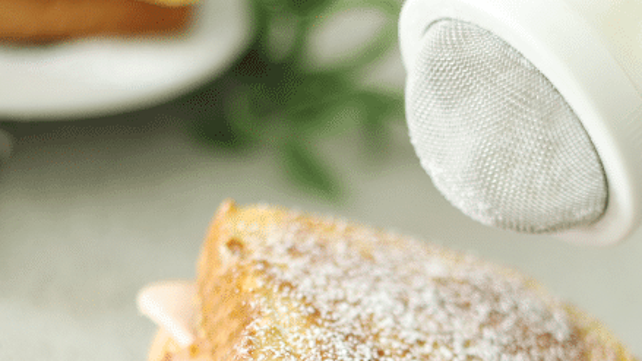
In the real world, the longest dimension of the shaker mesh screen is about six centimetres.
